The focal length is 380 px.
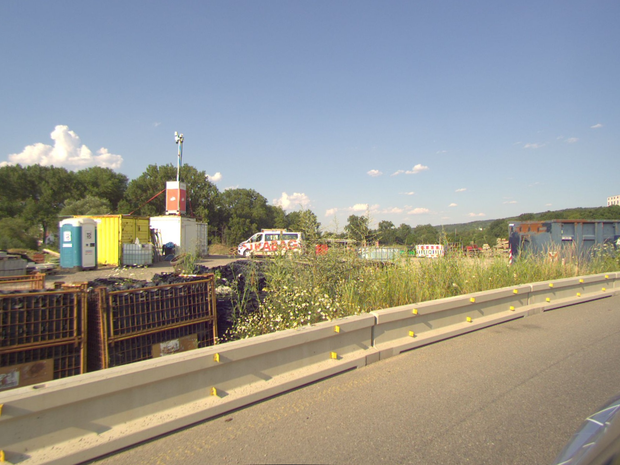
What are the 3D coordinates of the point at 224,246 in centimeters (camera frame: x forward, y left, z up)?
(4026, 909, -138)

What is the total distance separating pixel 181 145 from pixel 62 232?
11584 mm

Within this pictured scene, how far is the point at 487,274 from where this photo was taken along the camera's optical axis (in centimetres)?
777

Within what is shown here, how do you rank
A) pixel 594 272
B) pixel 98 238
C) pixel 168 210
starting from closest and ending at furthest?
1. pixel 594 272
2. pixel 98 238
3. pixel 168 210

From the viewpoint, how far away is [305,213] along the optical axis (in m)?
5.40

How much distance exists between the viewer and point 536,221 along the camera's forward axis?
55.0ft

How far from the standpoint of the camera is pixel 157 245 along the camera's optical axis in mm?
21800

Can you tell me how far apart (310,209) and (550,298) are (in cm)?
485

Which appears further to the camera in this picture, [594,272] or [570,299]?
[594,272]

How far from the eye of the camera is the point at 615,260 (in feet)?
34.7

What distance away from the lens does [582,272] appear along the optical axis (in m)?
8.94

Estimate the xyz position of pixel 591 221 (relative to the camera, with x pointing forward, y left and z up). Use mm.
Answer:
(16109, -11283, 416)

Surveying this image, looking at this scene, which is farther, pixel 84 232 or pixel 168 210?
pixel 168 210

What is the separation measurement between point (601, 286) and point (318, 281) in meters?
6.73

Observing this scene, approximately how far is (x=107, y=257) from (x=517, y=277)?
61.2 ft

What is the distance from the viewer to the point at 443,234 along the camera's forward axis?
7.76 m

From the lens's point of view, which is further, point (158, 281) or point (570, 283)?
point (570, 283)

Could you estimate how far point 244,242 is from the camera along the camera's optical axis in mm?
29281

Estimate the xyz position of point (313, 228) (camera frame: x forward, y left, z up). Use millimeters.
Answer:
(5577, -45, 61)

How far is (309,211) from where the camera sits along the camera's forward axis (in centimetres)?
530

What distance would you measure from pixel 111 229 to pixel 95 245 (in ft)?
3.94

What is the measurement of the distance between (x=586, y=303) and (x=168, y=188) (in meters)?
23.8

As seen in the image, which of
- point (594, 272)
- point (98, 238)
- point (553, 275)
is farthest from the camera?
point (98, 238)
